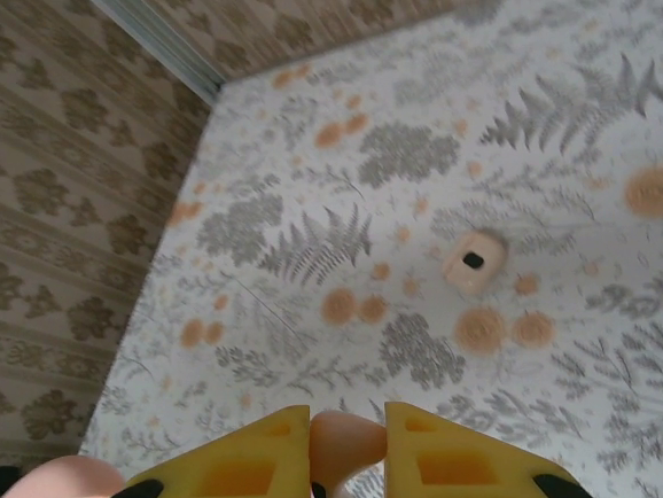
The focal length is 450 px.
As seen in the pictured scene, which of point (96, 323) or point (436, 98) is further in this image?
point (96, 323)

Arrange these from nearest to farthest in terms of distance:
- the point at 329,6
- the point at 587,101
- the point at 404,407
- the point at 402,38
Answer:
1. the point at 404,407
2. the point at 587,101
3. the point at 402,38
4. the point at 329,6

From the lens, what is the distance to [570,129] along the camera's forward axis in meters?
0.400

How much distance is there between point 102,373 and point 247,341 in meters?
0.332

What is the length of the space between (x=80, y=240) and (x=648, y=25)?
29.17 inches

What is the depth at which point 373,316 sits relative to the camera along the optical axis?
0.431 metres

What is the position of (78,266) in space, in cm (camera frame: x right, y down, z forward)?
(-37.6, 2.7, 66.8)

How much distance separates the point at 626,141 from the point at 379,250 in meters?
0.237

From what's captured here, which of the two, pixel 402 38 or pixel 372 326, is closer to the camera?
pixel 372 326

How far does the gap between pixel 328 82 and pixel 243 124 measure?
158 mm

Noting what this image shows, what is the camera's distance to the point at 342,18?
0.655 m

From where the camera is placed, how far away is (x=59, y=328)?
645 mm

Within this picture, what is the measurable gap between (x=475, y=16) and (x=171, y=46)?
511 mm

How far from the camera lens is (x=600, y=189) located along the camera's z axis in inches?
14.29

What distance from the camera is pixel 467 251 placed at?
379mm

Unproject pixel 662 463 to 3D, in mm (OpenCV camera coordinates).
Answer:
(207, 134, 271)

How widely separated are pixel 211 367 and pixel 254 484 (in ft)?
1.566

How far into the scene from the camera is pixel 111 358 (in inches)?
27.78

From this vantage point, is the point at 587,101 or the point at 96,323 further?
the point at 96,323

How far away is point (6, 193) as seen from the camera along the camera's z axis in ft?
1.957

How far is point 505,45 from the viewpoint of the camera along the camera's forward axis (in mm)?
483

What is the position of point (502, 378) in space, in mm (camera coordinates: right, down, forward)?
(134, 101, 343)

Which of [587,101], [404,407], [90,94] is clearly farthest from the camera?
[90,94]
